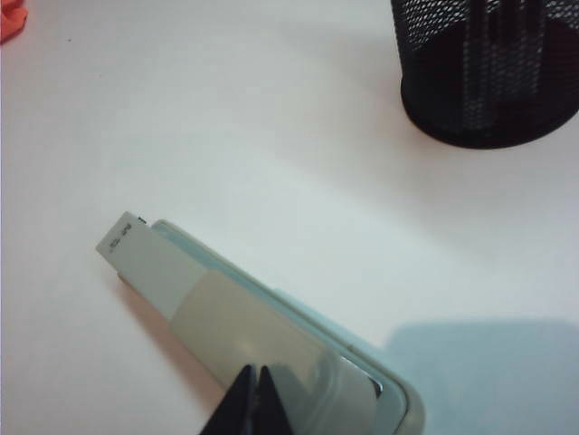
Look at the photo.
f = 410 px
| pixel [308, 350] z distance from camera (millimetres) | 110 |
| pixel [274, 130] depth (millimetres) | 230 |
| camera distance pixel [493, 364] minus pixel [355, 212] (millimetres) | -46 |
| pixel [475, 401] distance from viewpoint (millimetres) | 139 |
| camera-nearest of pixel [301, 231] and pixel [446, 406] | pixel [446, 406] |
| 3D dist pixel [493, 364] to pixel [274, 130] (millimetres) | 154 |
